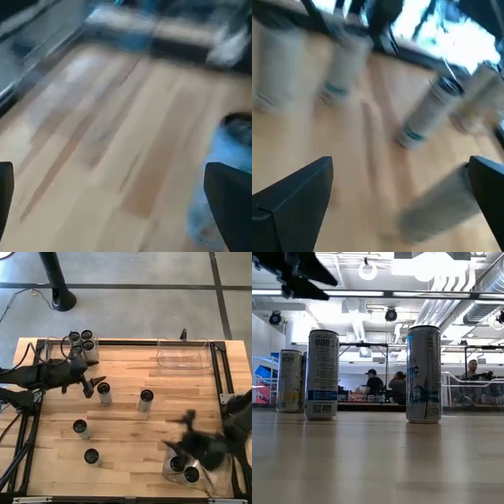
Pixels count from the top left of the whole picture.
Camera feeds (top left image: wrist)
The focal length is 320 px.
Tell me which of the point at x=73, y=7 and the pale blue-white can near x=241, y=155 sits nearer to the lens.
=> The pale blue-white can near x=241, y=155.
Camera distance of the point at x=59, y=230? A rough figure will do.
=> ~37 cm.
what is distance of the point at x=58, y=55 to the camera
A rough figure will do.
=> ~64 cm.
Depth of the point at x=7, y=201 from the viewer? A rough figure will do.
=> ~10 cm.
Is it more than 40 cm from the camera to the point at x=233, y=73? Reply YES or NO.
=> YES.
